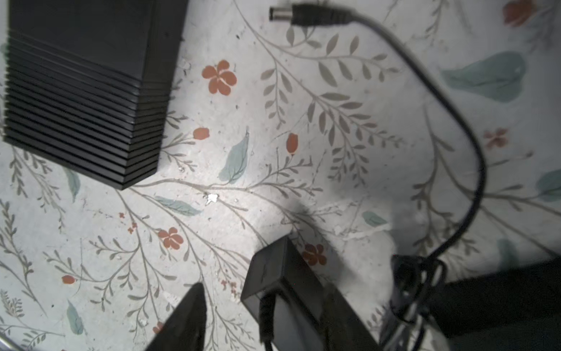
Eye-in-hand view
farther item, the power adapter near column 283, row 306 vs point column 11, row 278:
point column 11, row 278
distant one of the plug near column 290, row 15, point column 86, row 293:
point column 86, row 293
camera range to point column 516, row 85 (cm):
11.0
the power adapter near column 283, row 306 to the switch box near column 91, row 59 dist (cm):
13.1
